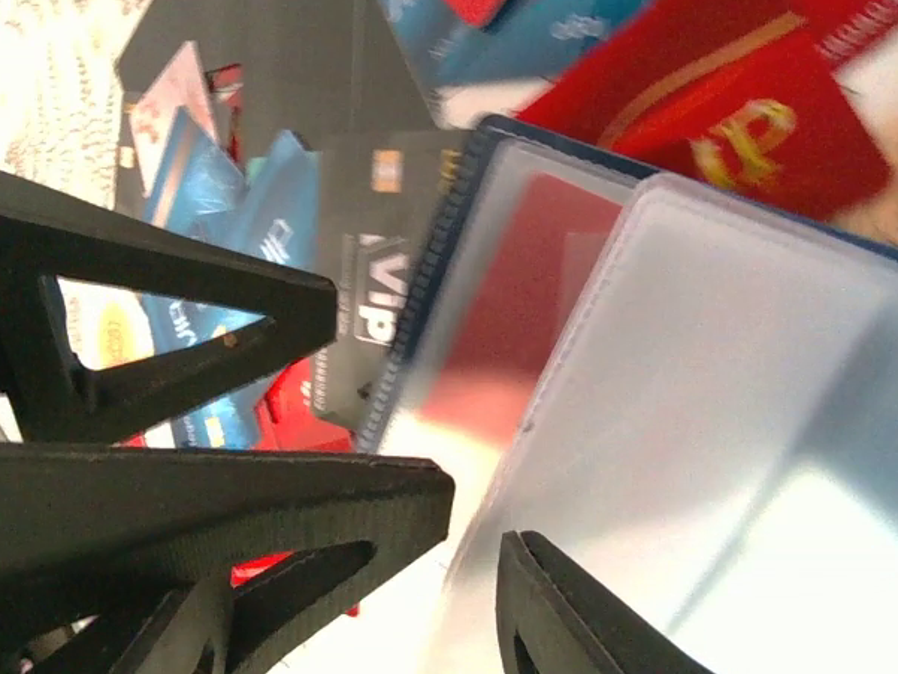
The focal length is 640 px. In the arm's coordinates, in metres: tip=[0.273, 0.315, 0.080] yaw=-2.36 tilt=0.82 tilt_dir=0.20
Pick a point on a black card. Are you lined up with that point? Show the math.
Black card: pixel (386, 169)
Going straight down, the gripper lands at: (379, 564)
Offset right in the image: about -0.053 m
Offset up in the image: about 0.078 m
Image right, in the arm's axes = (cos(yaw), sin(yaw)) = (cos(-2.36), sin(-2.36)) = (-0.710, -0.704)
Image up, in the arm's axes = (-sin(yaw), cos(yaw)) = (0.704, -0.710)
Move = offset right * image right + offset up * image up = -0.053 * (-0.710, -0.704) + 0.078 * (0.704, -0.710) = (0.093, -0.018) m
Target = tip + move = (0.273, 0.315) + (0.093, -0.018) = (0.366, 0.297) m
Length of the move = sqrt(0.093^2 + (-0.018)^2) = 0.095 m
Lined up (within 0.02 m)? 0.095 >= 0.02, so no
